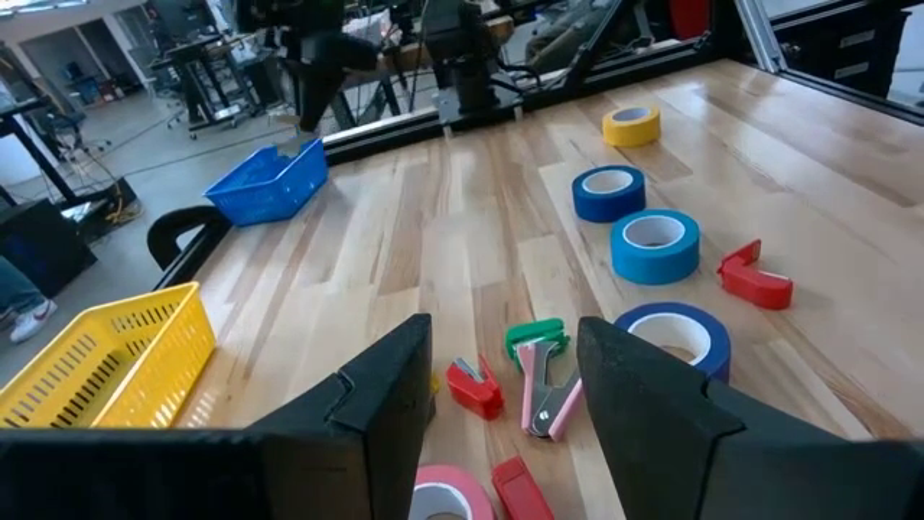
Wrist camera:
Would tapping the yellow tape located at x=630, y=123 from the right move it closer to the middle of the image? Answer in JSON.
Answer: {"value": "yes"}
If the lens is focused on the yellow tape, should I tell the photographer to turn the focus nearer or farther to sharpen the blue tape roll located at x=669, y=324? Answer in JSON.
Answer: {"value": "nearer"}
After a quarter turn to the right, which edge would the blue tape roll be closer to, the bottom or top? Answer in JSON.
Answer: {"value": "bottom"}
A scanner reads this picture one horizontal line at a time, beginning with the bottom line. Which of the blue tape roll or the yellow tape does it reach first? Answer in JSON.
Answer: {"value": "the blue tape roll"}
Is the sign of range_to(the blue tape roll) minus range_to(the yellow tape) positive or negative? Answer in JSON.
Answer: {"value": "negative"}
